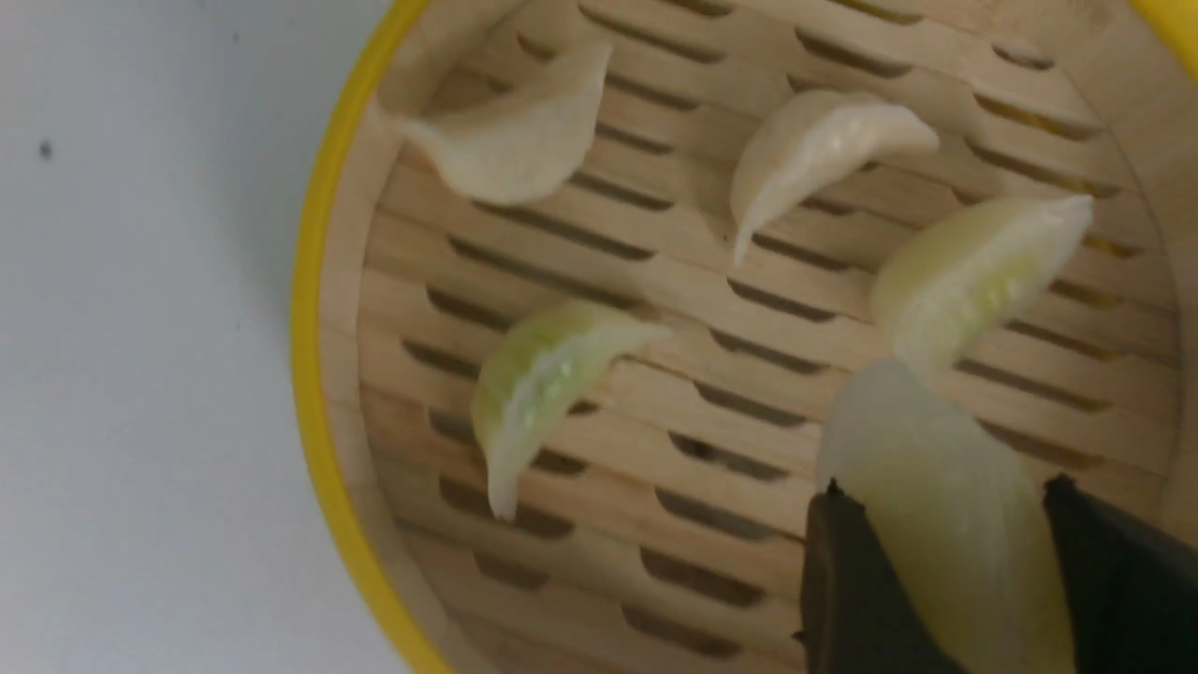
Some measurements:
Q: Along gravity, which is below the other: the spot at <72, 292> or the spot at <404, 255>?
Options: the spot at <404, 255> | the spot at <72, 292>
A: the spot at <72, 292>
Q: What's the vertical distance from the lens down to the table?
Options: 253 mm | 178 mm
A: 253 mm
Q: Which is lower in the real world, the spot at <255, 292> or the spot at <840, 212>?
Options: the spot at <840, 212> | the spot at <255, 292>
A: the spot at <255, 292>
